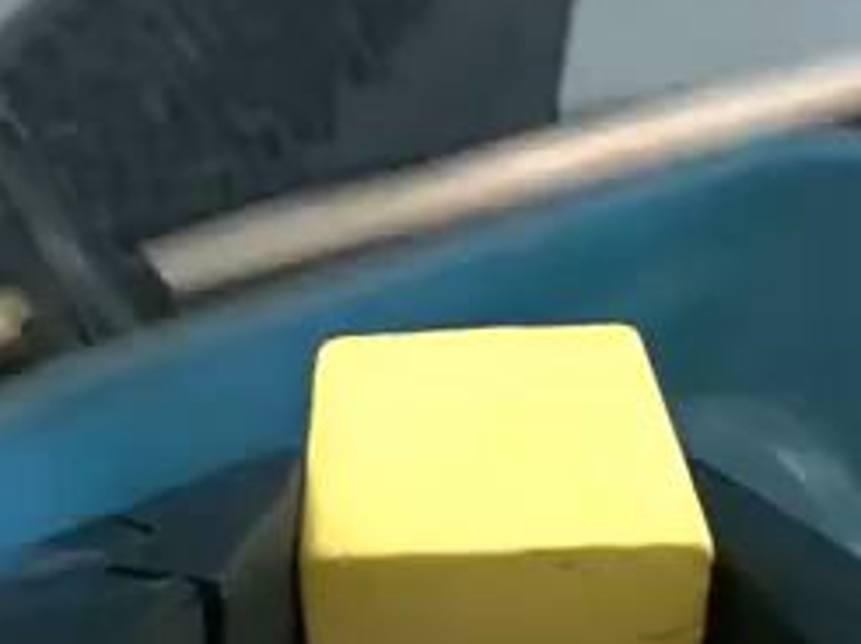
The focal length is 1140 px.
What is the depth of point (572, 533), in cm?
8.2
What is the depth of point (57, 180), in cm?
19.3
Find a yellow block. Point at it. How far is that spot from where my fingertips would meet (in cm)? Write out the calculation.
Where the fingertips would meet: pixel (473, 514), depth ~ 11.0 cm
Yellow block: pixel (509, 547), depth ~ 8.1 cm
Ahead = object depth - fingertip depth = 8.1 - 11.0 = -2.9 cm
Right of the fingertips ~ 0.0 cm
Down from the fingertips ~ -0.2 cm
Distance = sqrt(ahead**2 + right**2 + down**2) = sqrt((-2.9)**2 + 0.0**2 + (-0.2)**2) = 2.9 cm
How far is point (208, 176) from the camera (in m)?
0.609
